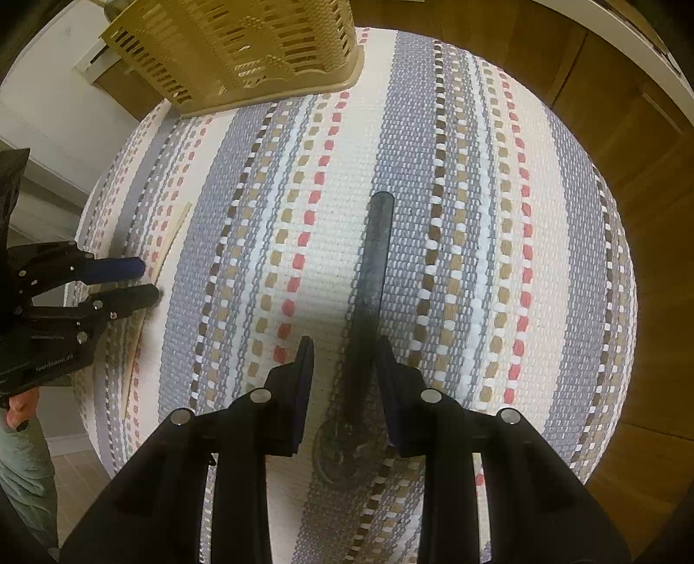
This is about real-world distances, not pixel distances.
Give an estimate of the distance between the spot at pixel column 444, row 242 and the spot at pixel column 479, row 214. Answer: Approximately 2.8 cm.
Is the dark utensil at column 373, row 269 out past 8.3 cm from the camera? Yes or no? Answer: yes
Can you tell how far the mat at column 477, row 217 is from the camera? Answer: Close to 13.0 cm.
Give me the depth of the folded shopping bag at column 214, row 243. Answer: The camera can't see the folded shopping bag from here.
